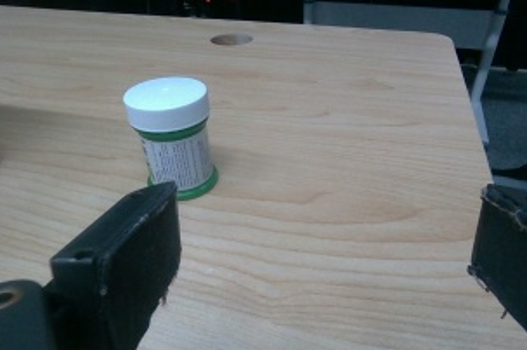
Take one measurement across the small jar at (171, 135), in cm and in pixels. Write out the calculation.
Actual size ≈ 6.3 cm
Opposite edges: (163, 79), (180, 199)
Apparent size = √((180 - 163)² + (199 - 79)²) = 121 px
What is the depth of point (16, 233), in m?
0.18
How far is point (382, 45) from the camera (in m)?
0.42
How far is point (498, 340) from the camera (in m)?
0.14
